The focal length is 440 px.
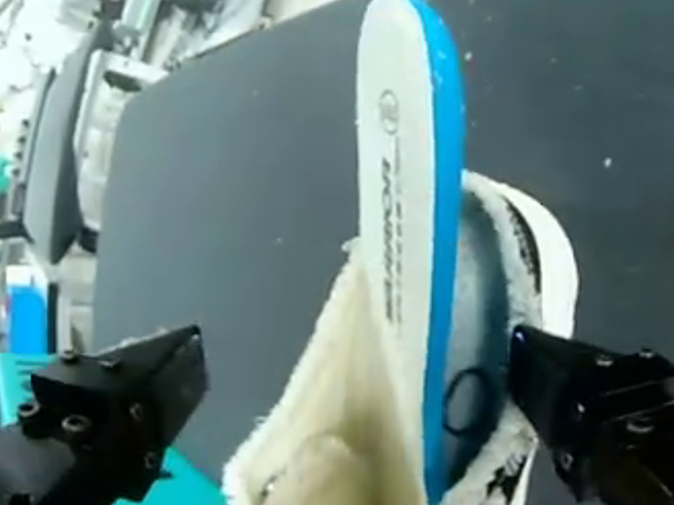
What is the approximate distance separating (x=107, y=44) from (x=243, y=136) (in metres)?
1.060

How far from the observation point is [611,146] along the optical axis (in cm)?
14.1

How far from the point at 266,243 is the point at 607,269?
20.5 centimetres

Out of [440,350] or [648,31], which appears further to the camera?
[648,31]

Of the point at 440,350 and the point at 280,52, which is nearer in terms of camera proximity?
the point at 440,350

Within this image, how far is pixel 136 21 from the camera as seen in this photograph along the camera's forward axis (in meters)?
2.416

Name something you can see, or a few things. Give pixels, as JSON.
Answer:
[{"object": "shoe", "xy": [508, 278]}]

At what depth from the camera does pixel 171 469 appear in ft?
1.072

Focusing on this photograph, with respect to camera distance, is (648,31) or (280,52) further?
(280,52)

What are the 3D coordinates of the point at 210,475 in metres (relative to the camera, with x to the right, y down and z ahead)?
(-0.105, 0.190, 0.320)

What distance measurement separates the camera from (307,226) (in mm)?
256

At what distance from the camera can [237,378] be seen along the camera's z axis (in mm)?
296

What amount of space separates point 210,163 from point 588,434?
335 mm

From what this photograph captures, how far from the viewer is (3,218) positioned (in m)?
3.515

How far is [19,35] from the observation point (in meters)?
2.785

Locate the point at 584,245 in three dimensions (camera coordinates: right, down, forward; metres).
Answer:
(0.095, 0.000, 0.149)

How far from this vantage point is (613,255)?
0.461 feet

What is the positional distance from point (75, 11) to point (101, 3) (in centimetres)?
43.7
